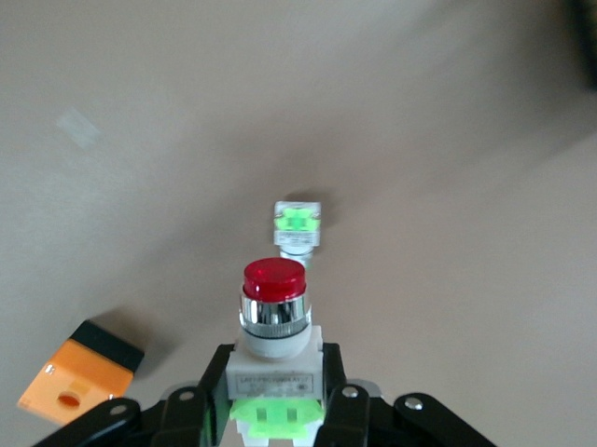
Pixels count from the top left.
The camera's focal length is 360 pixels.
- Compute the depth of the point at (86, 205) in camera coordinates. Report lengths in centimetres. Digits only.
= 33.6
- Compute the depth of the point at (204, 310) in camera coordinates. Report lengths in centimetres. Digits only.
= 38.8
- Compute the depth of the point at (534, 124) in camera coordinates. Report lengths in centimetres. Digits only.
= 30.5
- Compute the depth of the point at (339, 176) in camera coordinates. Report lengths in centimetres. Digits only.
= 32.4
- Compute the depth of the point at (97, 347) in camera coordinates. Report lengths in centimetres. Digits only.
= 38.0
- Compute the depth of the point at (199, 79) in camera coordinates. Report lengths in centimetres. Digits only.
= 29.0
